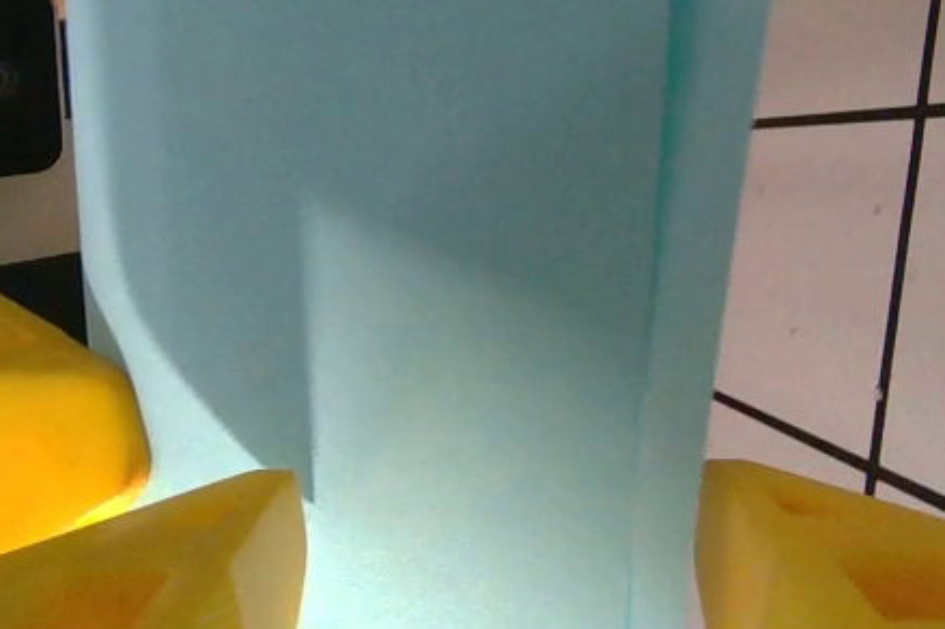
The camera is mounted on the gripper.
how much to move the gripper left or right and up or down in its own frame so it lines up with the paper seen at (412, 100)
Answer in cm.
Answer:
Left: 0.8 centimetres; up: 4.3 centimetres.
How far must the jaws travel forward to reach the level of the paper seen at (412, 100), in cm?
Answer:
1.2 centimetres.
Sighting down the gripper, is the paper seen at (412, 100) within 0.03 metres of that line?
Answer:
No.
